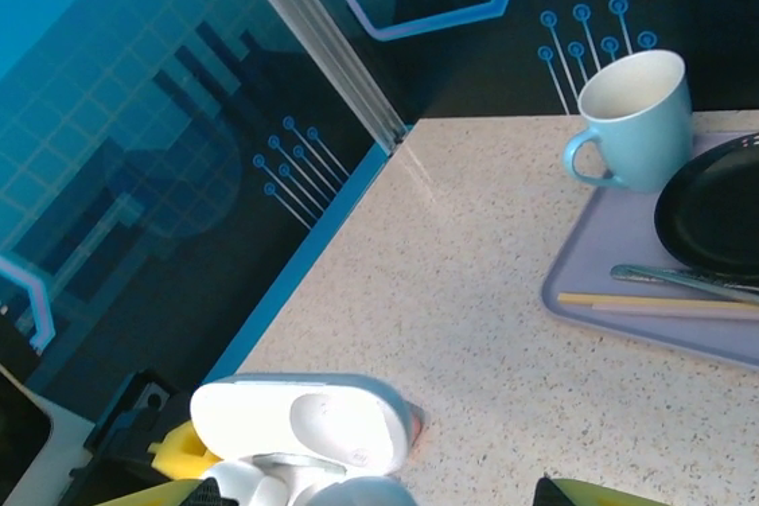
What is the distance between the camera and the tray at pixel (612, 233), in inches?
around 19.4 in
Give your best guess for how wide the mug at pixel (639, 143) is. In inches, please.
around 3.6 in
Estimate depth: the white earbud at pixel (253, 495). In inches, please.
around 4.6 in
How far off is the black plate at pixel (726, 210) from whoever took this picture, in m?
around 0.429 m
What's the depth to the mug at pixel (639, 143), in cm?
around 44.2 cm
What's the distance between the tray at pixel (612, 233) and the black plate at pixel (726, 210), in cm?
around 9.1 cm
